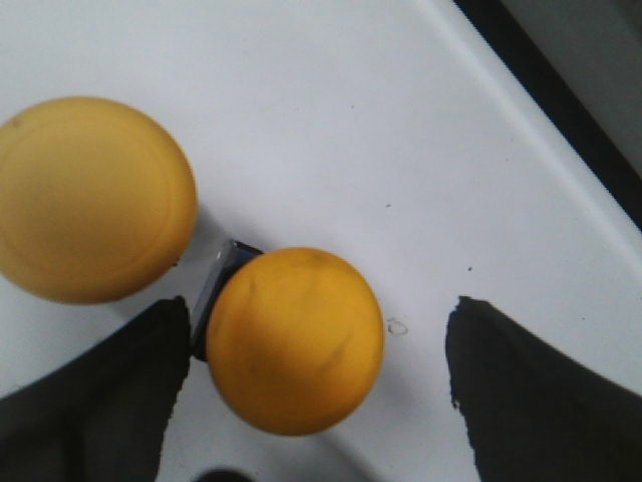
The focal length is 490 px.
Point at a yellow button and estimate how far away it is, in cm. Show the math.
Pixel: (98, 188)
Endpoints: (98, 98), (98, 301)
Size in the image = 301 − 98 = 203 px
Physical size ≈ 3.8 cm
Distance from the camera = focal length × physical size ÷ size in the image = 490 × 3.8 ÷ 203 = 9.2 cm
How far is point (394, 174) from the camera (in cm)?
19.6
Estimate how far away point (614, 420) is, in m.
0.067
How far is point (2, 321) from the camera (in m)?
0.150
